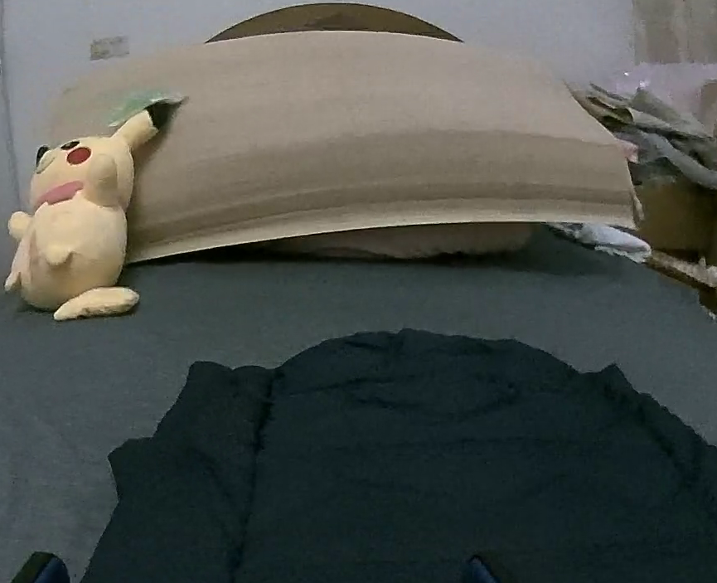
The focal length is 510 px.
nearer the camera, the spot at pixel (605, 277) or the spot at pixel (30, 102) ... spot at pixel (605, 277)
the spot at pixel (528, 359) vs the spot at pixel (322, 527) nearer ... spot at pixel (322, 527)
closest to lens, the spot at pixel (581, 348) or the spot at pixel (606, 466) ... spot at pixel (606, 466)
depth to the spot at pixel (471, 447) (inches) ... 12
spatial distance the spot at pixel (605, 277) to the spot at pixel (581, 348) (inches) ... 17
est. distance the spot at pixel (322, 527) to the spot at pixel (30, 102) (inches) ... 83
